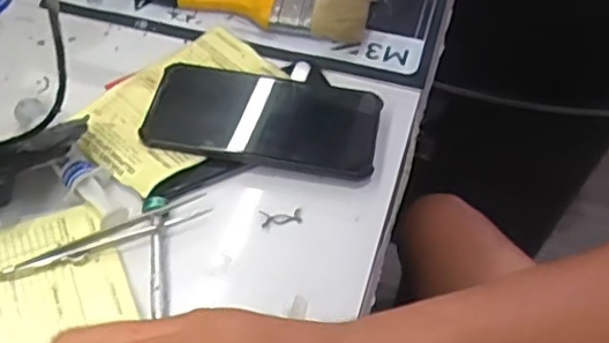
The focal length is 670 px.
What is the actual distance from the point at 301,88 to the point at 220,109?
0.065m

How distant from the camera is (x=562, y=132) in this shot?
0.935 meters

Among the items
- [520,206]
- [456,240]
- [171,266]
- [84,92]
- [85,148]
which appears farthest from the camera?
[520,206]

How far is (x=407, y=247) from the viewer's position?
2.389 ft

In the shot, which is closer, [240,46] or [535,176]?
[240,46]

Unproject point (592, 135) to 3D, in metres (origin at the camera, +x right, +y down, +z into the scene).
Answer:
(0.410, -0.051, 0.938)

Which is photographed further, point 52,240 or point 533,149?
point 533,149

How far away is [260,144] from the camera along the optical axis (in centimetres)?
46.4

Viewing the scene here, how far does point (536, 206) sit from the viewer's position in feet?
3.466

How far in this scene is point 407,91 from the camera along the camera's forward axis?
20.60 inches

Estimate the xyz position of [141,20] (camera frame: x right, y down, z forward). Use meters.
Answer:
(-0.142, -0.132, 0.579)

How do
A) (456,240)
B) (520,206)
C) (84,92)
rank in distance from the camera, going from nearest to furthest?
(84,92) < (456,240) < (520,206)

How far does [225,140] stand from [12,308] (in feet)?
0.562

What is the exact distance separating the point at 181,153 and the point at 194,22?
6.18 inches

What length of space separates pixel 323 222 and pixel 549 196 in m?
0.697

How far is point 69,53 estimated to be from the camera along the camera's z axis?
1.831 ft

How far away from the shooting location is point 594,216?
54.42 inches

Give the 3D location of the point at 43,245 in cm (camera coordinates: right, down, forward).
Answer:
(-16.7, 4.7, 43.1)

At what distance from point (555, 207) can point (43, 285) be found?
85.3 cm

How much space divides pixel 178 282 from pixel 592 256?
245mm

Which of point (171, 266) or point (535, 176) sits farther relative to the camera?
point (535, 176)

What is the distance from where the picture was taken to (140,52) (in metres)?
0.561

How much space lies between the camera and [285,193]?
0.454 m
